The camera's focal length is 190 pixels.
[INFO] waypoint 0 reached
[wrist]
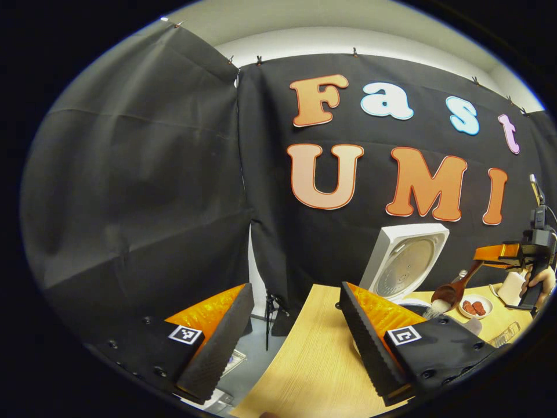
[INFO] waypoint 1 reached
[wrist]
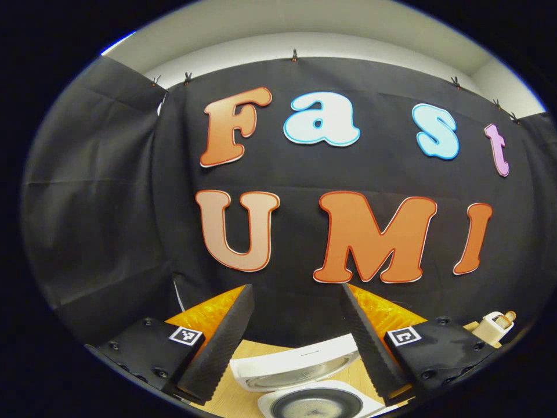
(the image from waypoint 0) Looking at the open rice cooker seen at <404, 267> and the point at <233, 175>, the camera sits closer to the open rice cooker seen at <404, 267>.
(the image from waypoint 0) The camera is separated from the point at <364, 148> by 0.651 meters.
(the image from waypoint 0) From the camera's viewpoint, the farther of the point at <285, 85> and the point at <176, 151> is the point at <285, 85>.
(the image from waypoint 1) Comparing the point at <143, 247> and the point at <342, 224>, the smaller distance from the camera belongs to the point at <342, 224>.
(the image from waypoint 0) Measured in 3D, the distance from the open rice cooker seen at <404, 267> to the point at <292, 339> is 0.394 meters.
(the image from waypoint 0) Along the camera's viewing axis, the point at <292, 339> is 0.421 meters out.
